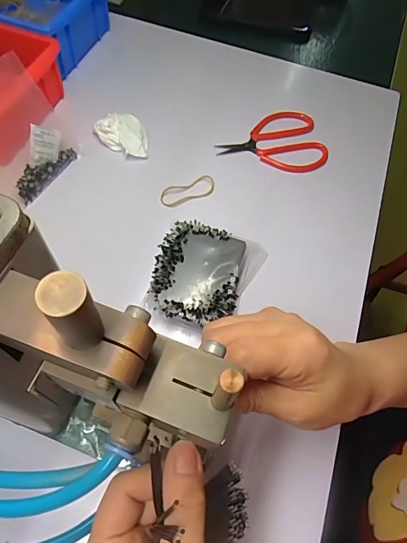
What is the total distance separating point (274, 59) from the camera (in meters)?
0.500

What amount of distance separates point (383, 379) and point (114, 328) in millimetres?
206

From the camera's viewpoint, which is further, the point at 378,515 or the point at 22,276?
the point at 378,515

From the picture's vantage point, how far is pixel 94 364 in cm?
12.8

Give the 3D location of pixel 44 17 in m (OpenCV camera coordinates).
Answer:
(-0.193, -0.309, 0.479)

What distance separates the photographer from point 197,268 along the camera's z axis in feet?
1.079

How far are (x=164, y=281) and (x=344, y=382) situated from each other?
0.513ft

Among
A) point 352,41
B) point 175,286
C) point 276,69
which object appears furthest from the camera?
point 352,41

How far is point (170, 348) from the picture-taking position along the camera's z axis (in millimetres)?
153

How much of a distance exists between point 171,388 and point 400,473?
335 mm

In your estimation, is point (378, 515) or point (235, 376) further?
point (378, 515)

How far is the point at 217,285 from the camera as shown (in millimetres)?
322

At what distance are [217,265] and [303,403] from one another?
141 mm

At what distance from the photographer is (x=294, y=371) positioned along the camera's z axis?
0.691ft

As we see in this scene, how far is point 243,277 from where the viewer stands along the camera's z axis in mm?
345

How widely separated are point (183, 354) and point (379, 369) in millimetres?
178

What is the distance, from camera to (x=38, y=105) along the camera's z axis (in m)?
0.364

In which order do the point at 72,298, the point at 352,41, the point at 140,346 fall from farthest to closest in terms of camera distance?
the point at 352,41 > the point at 140,346 > the point at 72,298

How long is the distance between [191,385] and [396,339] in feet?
0.792

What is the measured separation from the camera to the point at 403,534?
299mm

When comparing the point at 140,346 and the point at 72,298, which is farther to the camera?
the point at 140,346

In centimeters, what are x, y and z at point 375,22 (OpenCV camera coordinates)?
(30.4, -44.0, 69.9)

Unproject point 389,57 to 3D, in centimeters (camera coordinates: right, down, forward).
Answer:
(36.3, -41.7, 76.8)
